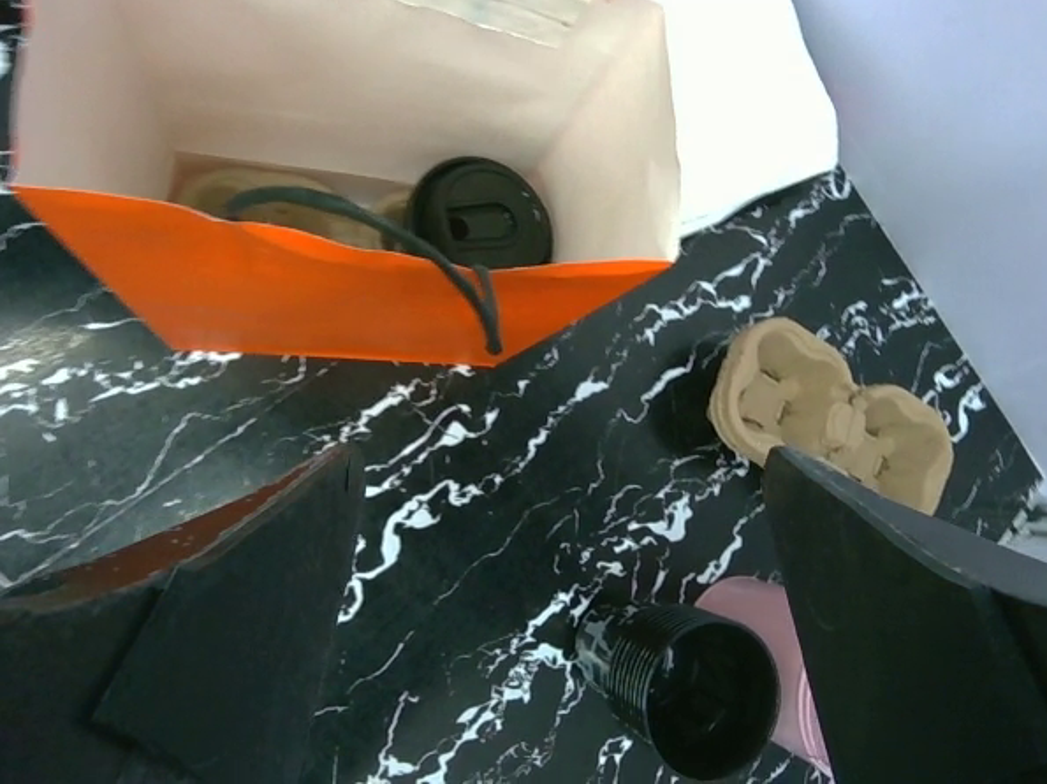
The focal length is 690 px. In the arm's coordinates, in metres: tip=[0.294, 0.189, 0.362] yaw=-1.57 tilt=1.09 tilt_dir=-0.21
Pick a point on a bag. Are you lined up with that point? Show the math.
Bag: pixel (349, 64)
Where the gripper would land, going straight down: (382, 483)
Gap right in the picture: about -0.042 m
Gap up in the picture: about 0.193 m
Picture right, in the arm's axes = (cos(yaw), sin(yaw)) = (cos(-1.57), sin(-1.57)) = (0.001, -1.000)
Picture up, in the arm's axes = (-sin(yaw), cos(yaw)) = (1.000, 0.001)
Move = gap right * picture right + gap up * picture up = -0.042 * (0.001, -1.000) + 0.193 * (1.000, 0.001) = (0.193, 0.042) m
Target = tip + move = (0.294, 0.189) + (0.193, 0.042) = (0.487, 0.231) m
Distance to move = sqrt(0.193^2 + 0.042^2) = 0.198 m
Lined up (within 0.02 m)? 0.198 >= 0.02, so no
